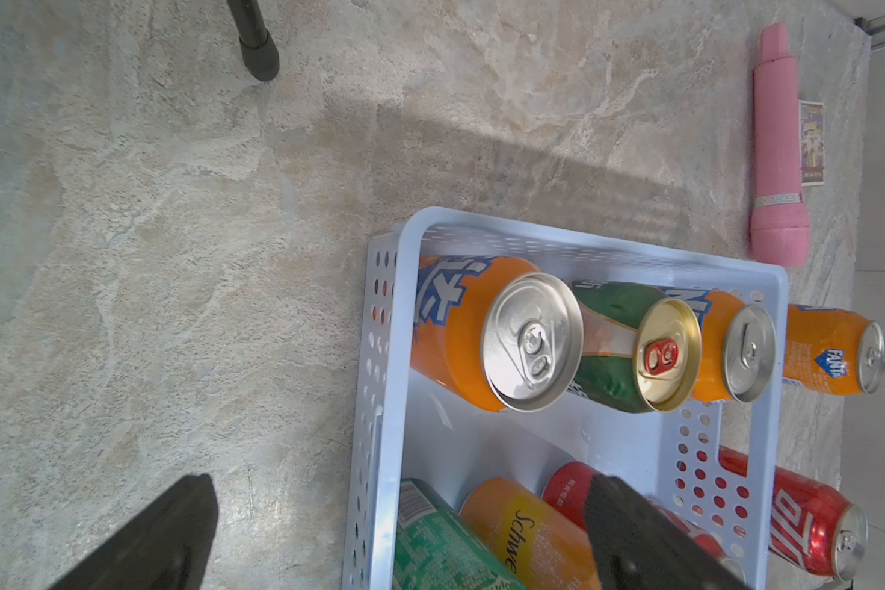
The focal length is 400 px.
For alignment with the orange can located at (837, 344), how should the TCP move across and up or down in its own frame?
right by 338 millimeters and down by 106 millimeters
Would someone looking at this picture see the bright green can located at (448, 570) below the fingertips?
yes
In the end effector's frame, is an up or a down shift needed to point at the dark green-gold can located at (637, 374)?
down
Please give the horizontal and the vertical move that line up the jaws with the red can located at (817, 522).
right by 320 millimeters and down by 218 millimeters
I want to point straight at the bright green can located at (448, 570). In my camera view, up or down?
down
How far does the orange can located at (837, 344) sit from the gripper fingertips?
401 millimeters
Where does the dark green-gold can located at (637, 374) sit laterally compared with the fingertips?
right by 113 millimeters
